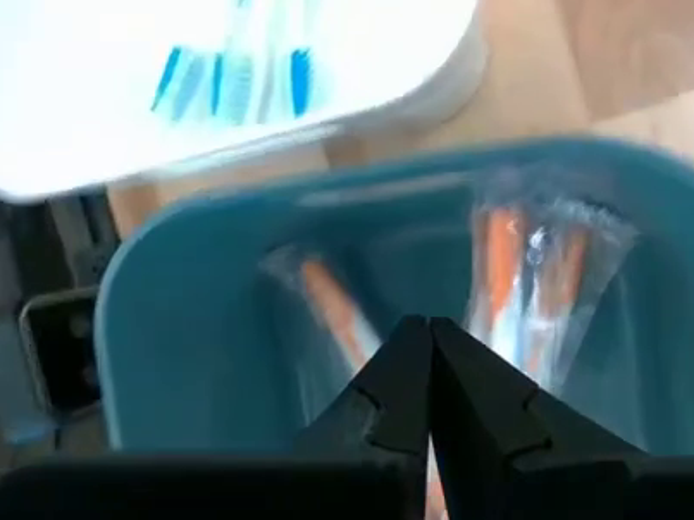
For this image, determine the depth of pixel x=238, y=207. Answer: 135 mm
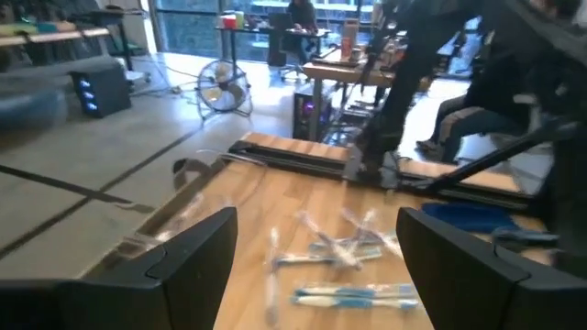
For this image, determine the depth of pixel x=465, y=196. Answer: 664 mm
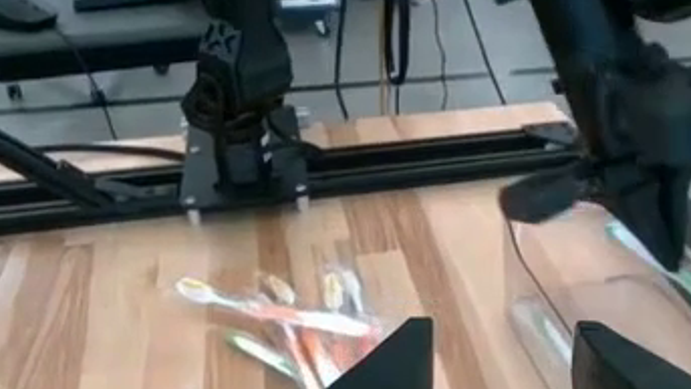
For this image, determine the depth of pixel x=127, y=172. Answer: 726 mm
